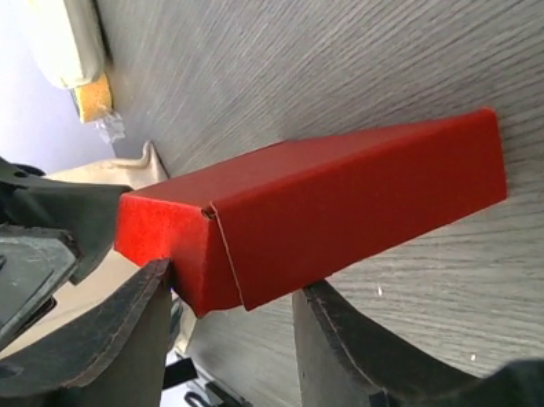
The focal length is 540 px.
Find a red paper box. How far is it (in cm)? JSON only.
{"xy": [256, 226], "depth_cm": 11.9}
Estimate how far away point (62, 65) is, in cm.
54.5
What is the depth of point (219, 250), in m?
0.12
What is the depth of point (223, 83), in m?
0.30
